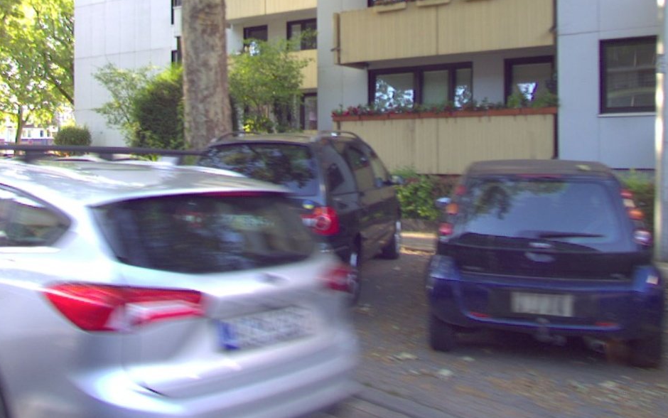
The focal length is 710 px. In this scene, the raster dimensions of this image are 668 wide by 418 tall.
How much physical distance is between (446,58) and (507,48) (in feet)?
5.09

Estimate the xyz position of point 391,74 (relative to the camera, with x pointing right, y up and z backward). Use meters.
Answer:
(1.56, 3.62, -19.60)

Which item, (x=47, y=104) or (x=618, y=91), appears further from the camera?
(x=47, y=104)

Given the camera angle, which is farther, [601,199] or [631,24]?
[631,24]

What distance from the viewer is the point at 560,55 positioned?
17152 mm

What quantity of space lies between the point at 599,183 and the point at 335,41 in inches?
598

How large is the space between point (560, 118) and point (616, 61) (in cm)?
202

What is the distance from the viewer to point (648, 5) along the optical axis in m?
14.5

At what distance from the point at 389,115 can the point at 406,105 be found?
1.85 feet

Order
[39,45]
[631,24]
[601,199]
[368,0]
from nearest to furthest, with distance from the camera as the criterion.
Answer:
1. [601,199]
2. [631,24]
3. [368,0]
4. [39,45]

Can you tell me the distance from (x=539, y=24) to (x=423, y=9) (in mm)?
2680

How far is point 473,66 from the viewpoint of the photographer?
18.1m

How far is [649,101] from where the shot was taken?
14741 millimetres

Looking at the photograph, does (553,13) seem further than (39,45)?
No

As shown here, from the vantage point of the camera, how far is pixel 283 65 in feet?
65.0

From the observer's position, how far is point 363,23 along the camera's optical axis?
1758 centimetres

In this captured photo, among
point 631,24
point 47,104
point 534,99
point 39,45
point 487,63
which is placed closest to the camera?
point 631,24

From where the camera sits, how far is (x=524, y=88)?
1583 cm

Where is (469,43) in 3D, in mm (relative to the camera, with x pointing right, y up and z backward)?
(3079, 3719, -16379)

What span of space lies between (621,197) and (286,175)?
3.53 m

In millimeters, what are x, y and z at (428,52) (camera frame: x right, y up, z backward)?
(2479, 4000, -18673)

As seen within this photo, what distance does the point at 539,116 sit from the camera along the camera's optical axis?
15.8m

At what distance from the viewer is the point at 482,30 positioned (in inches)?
638
